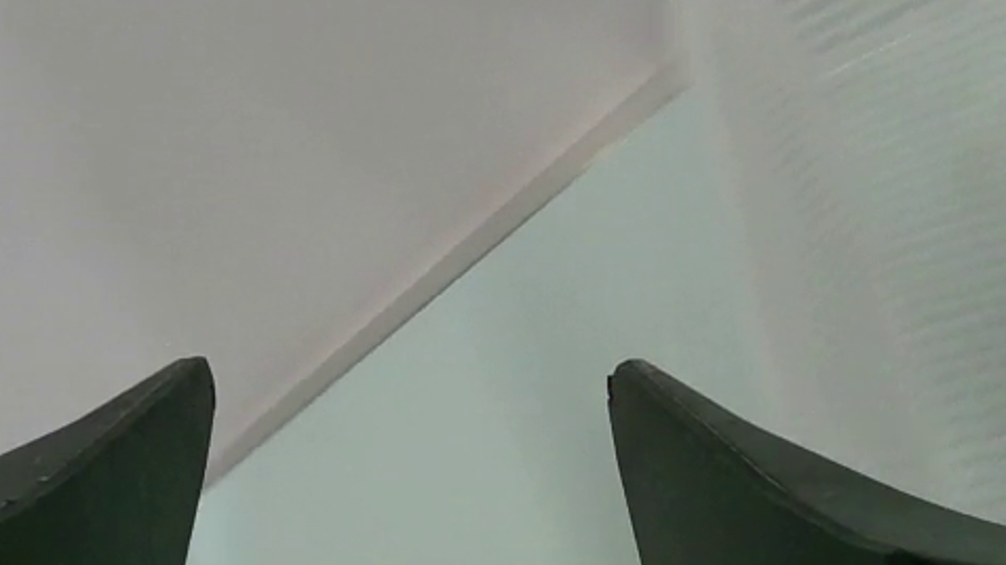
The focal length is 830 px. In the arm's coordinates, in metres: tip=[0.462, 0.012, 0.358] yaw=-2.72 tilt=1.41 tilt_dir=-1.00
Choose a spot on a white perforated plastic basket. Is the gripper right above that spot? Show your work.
White perforated plastic basket: at (882, 34)
Where the gripper would land: (913, 562)
Gap right in the picture ≈ 0.054 m, after correcting for the viewing angle (in raw pixels, the point is left of the landing spot)
Gap up in the picture ≈ 0.267 m
Picture right, in the arm's axes = (cos(yaw), sin(yaw)) = (cos(-2.72), sin(-2.72)) = (-0.912, -0.409)
Picture up, in the arm's axes = (-sin(yaw), cos(yaw)) = (0.409, -0.912)
Move = gap right * picture right + gap up * picture up = 0.054 * (-0.912, -0.409) + 0.267 * (0.409, -0.912) = (0.060, -0.266) m
Goal = tip + move = (0.462, 0.012) + (0.060, -0.266) = (0.522, -0.254) m
Distance to move = sqrt(0.060^2 + (-0.266)^2) = 0.273 m
Lined up (within 0.02 m)? 0.273 >= 0.02, so no
